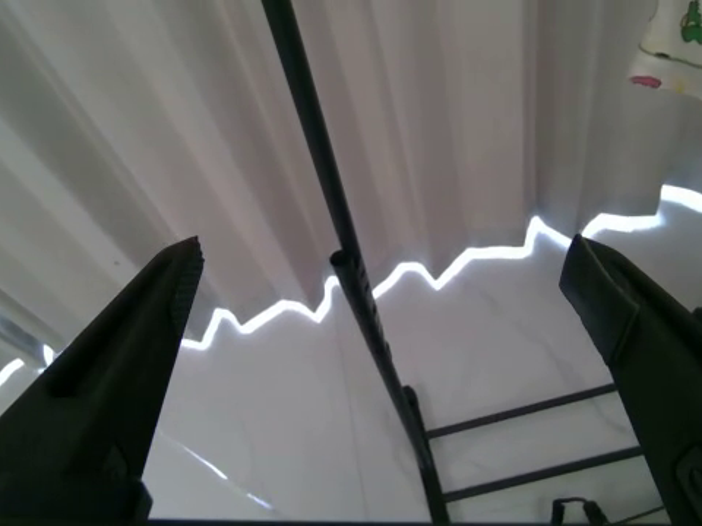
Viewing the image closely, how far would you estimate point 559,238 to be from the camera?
1.335m

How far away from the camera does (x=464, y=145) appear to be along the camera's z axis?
1.128m

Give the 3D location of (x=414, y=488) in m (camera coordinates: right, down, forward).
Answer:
(0.136, 0.484, 1.013)

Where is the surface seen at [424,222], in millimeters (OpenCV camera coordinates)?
(194, -105, 1260)

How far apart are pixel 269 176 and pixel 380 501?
2.512ft

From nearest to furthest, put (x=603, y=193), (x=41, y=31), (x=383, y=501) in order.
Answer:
(x=41, y=31) → (x=383, y=501) → (x=603, y=193)

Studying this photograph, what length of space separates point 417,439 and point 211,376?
26.40 inches

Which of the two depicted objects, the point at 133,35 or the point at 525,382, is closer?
the point at 133,35

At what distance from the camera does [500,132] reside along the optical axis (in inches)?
43.49

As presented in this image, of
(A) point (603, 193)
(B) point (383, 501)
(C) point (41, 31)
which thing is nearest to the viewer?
(C) point (41, 31)

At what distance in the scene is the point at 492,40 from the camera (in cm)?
94.6

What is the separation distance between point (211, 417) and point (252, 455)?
166 millimetres

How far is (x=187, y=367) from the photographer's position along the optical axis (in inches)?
52.55

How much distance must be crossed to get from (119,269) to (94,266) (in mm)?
63

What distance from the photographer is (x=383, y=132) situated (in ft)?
3.527

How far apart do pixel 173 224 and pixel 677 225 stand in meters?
1.321

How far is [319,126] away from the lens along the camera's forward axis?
37.6 cm

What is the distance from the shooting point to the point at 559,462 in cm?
99.4

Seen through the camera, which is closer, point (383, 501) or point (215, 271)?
point (383, 501)

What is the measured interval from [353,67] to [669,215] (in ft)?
3.190

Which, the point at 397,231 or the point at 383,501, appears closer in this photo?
the point at 383,501

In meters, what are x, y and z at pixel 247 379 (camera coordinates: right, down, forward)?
(-0.277, 0.313, 1.271)

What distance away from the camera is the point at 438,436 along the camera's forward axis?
1.078m
